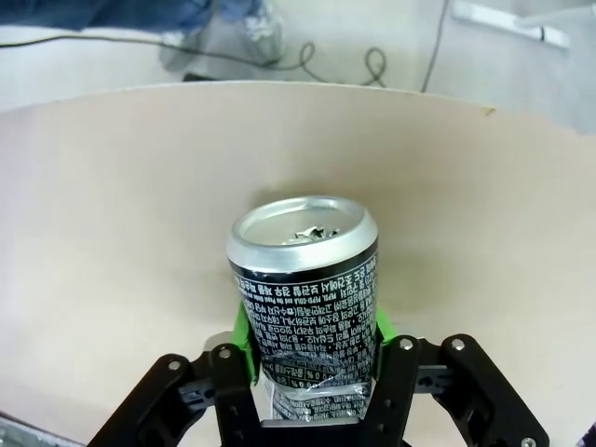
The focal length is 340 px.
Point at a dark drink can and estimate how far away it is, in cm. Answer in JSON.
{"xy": [303, 251], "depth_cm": 9.5}
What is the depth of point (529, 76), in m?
0.852
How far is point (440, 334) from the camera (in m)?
0.161
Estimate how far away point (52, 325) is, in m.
0.170
